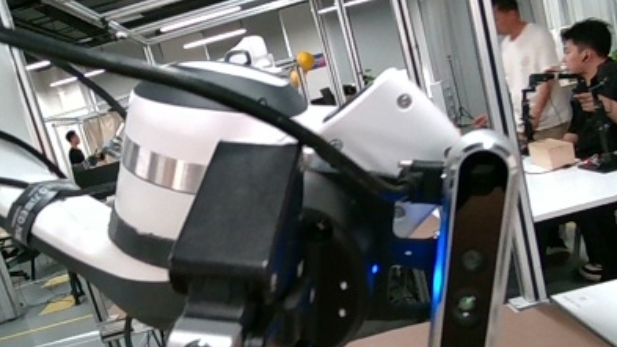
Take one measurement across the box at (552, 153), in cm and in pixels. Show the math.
Real size ≈ 18.8 cm
Endpoints: (531, 157), (573, 150)
Size in pixels = sqrt((573 - 531)^2 + (157 - 150)^2) = 43 px
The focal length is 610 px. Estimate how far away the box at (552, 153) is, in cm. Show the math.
Distance from the camera = focal length * real size / size in pixels = 610 * 18.8 / 43 = 266.7 cm
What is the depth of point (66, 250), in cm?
31.7
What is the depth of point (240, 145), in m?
0.215
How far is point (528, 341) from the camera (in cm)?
112.9
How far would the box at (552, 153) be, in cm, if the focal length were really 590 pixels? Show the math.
Distance from the camera = focal length * real size / size in pixels = 590 * 18.8 / 43 = 258.0 cm
